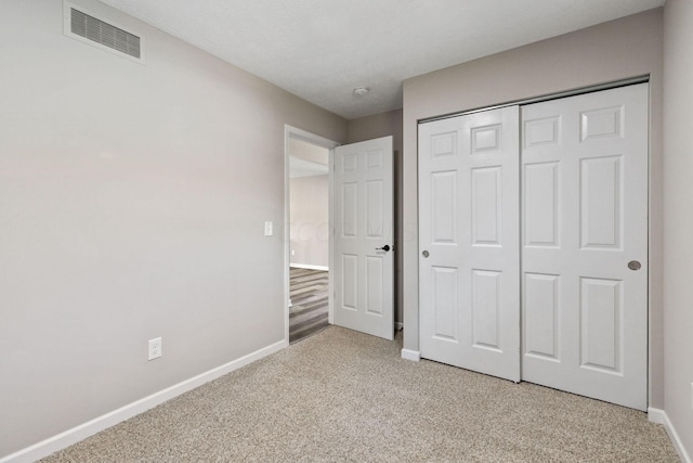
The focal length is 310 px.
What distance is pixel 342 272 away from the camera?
3.60 m

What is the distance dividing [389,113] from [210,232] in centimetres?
236

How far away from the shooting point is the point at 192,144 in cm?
224

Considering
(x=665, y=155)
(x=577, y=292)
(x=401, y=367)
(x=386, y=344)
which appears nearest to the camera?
(x=665, y=155)

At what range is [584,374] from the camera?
82.7 inches

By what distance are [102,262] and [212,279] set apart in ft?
2.37

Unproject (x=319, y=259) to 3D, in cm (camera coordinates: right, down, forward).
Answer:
(-68, 72, 809)

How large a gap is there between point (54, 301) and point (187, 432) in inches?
38.8

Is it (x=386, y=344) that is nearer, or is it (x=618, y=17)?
(x=618, y=17)

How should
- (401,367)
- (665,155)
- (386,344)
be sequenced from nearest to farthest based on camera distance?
(665,155) → (401,367) → (386,344)

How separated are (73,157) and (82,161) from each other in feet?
0.14

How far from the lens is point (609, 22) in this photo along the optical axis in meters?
1.95

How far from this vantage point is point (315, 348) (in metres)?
2.97

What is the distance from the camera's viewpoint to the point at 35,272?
5.13ft

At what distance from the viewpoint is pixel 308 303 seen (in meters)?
4.69

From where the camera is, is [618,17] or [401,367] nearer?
[618,17]

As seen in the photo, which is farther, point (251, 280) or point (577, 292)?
point (251, 280)

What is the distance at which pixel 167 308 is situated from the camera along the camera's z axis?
2104 mm

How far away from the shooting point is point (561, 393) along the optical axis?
2.15m

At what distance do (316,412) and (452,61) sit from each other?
8.77 ft

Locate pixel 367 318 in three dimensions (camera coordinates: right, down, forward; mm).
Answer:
(229, 940, 3412)

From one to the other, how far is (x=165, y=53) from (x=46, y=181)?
3.58 ft

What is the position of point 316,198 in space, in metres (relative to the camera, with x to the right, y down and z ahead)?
(-0.76, -0.83, 8.02)
